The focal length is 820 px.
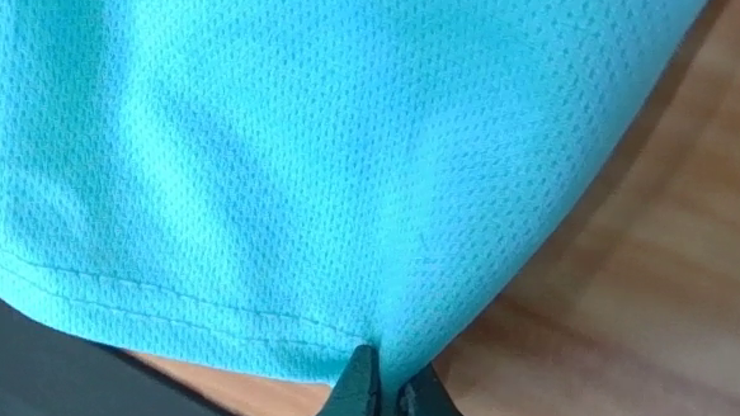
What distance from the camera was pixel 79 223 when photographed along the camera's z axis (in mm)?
143

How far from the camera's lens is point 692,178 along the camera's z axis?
106 mm

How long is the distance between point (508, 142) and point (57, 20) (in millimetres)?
74

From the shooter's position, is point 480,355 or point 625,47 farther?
point 480,355

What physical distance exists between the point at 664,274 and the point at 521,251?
0.02 meters

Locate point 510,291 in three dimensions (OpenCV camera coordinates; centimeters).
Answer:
(2.3, 1.4, 13.1)

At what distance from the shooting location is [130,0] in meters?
0.13

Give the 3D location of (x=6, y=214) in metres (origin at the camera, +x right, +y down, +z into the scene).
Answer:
(-0.062, 0.001, 0.142)

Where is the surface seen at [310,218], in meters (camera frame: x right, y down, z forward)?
(-0.009, 0.002, 0.132)

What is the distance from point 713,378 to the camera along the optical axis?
4.71 inches

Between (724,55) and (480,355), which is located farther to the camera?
(480,355)

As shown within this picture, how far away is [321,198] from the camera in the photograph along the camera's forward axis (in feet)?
0.42

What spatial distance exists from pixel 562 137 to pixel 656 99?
0.01 metres

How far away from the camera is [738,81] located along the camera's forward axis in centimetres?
9.7

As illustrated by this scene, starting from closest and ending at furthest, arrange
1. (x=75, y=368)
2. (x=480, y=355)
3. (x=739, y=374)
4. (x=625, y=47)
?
(x=625, y=47), (x=739, y=374), (x=480, y=355), (x=75, y=368)

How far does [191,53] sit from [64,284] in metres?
0.05

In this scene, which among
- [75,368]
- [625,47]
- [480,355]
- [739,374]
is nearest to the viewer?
[625,47]

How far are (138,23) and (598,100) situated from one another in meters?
0.07

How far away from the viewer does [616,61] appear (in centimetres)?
9.7

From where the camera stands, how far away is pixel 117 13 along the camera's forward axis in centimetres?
13.2

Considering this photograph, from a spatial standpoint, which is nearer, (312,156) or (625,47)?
(625,47)

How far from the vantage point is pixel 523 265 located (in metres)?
0.12

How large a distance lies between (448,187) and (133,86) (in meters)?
0.06
